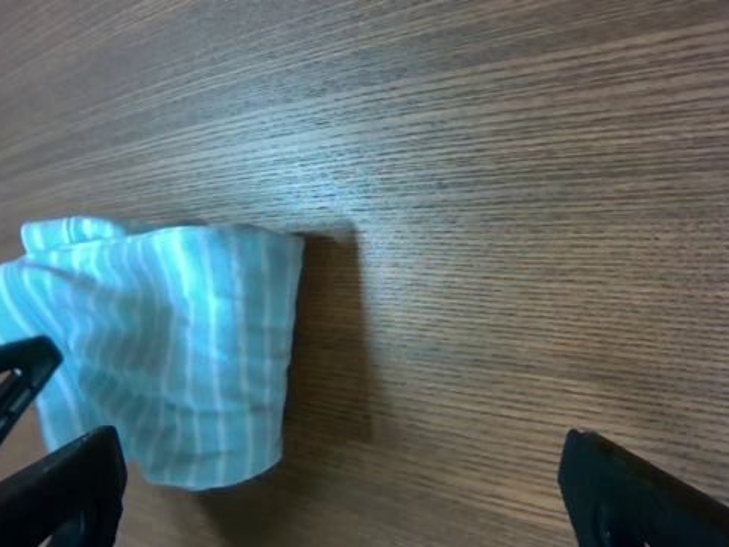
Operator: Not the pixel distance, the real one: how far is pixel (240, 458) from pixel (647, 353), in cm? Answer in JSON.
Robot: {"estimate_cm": 14.7}
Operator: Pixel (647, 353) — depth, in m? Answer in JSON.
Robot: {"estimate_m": 0.143}
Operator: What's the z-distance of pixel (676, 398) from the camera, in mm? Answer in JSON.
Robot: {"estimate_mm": 140}
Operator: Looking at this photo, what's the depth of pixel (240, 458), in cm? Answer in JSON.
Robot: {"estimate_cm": 19.1}
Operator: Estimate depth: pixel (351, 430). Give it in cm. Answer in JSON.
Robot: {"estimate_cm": 20.0}
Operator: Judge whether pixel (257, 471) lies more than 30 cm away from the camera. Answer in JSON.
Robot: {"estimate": false}
